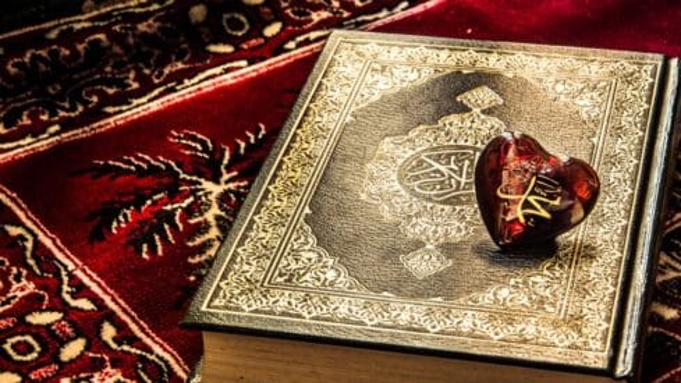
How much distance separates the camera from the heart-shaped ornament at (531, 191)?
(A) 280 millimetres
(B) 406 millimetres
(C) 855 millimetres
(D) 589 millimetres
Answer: D
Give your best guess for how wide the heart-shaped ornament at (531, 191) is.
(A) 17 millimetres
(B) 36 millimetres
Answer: B
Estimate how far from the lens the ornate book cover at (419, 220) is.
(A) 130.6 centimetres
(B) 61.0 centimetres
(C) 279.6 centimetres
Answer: B
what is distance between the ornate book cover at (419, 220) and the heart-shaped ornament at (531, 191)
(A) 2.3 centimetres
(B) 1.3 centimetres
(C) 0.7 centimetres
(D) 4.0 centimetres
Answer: D
